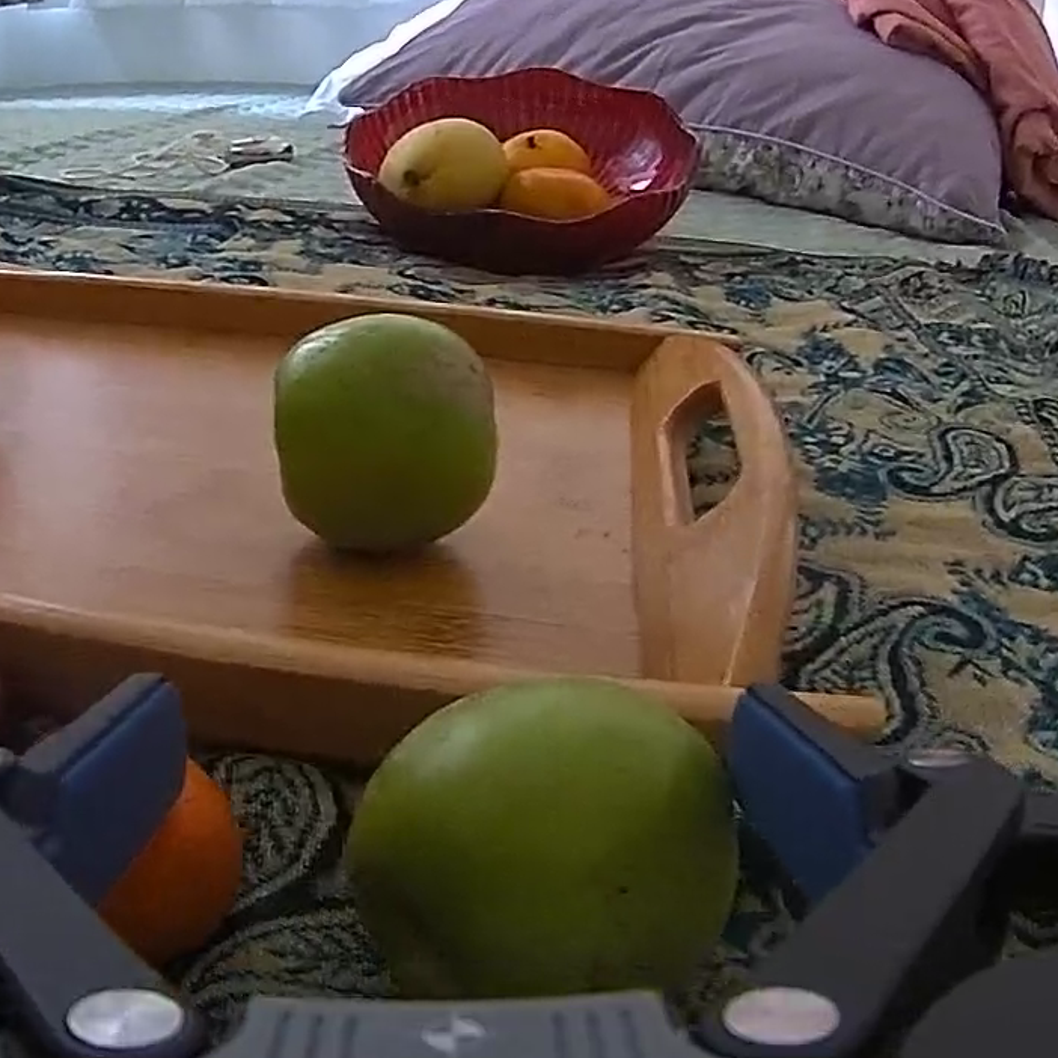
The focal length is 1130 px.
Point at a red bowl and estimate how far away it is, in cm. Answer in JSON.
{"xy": [635, 142], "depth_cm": 70.0}
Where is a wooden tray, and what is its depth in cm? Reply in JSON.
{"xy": [91, 522], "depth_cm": 28.4}
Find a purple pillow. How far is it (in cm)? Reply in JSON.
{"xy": [811, 115], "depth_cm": 93.0}
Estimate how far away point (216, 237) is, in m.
0.626
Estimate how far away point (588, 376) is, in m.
0.417
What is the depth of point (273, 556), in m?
0.275
